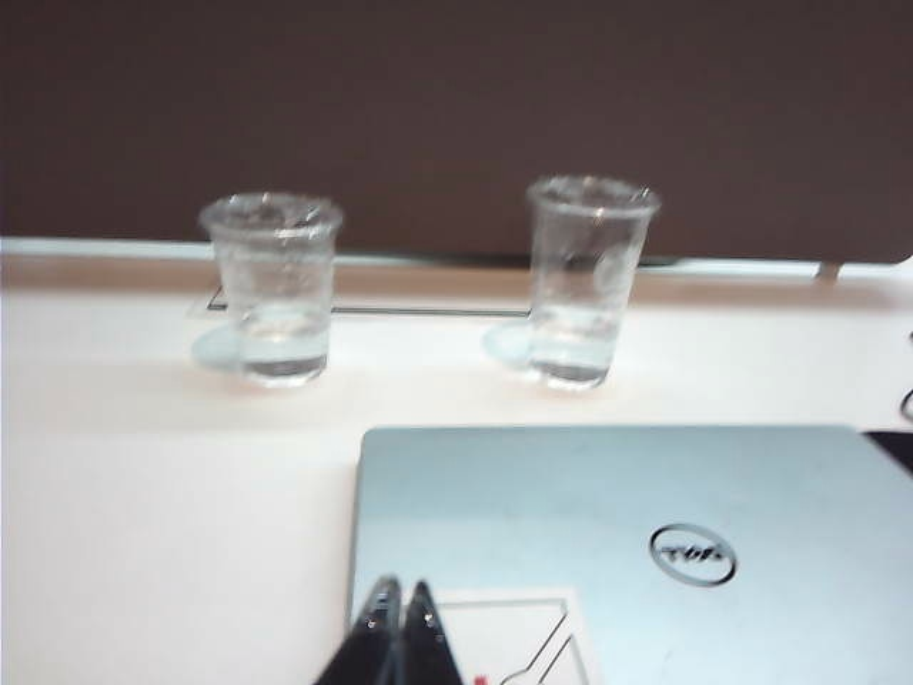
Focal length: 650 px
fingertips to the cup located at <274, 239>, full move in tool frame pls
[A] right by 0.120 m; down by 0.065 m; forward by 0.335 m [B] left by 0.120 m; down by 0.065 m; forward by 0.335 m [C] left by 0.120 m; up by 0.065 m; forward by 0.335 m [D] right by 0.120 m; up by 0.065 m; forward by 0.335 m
[B]
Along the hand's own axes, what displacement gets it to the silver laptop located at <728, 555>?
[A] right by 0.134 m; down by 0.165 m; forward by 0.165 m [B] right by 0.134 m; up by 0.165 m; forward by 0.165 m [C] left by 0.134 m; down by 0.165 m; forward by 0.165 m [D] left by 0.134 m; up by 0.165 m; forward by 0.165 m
[A]
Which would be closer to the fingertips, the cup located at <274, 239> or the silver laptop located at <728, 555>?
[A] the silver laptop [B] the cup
[A]
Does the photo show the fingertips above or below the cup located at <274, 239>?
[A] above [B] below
[B]
